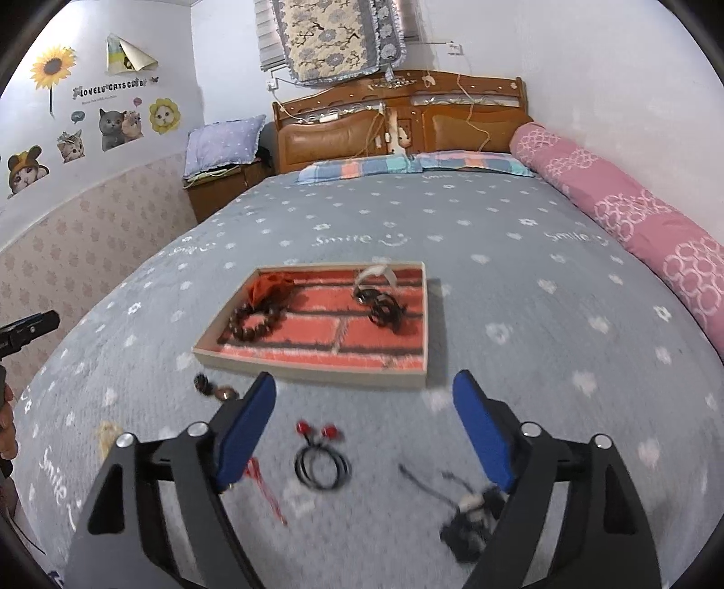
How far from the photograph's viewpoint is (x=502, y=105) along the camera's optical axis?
1376mm

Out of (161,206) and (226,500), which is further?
(161,206)

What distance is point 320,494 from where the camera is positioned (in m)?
0.21

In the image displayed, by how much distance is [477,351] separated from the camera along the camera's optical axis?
1.098 ft

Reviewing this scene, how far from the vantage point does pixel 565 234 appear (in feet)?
1.90

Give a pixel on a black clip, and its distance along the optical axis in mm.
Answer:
(385, 311), 384 mm

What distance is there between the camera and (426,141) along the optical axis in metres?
1.55

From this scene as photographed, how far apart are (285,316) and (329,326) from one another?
0.277 ft

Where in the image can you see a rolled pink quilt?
(634, 209)

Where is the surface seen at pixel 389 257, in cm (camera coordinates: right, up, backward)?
(5.5, 8.5, -58.4)

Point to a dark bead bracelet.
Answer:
(256,322)

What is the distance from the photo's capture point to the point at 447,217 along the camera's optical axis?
0.75 metres

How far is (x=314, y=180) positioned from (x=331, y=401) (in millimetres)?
1328

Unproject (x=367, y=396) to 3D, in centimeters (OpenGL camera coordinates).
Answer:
(0.5, -11.4, -30.7)

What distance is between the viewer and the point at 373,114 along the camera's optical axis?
155.1 cm

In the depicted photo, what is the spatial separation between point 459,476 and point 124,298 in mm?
905

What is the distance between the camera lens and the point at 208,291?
1.842 feet

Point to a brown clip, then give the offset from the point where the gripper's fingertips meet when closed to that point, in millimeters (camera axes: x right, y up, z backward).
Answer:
(215,390), offset (-203, -91, -200)

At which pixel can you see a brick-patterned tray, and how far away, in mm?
[312,375], 319 mm

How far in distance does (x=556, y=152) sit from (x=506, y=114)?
61.4 centimetres

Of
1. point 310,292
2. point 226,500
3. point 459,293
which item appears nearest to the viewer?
point 226,500

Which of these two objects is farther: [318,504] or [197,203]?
[197,203]
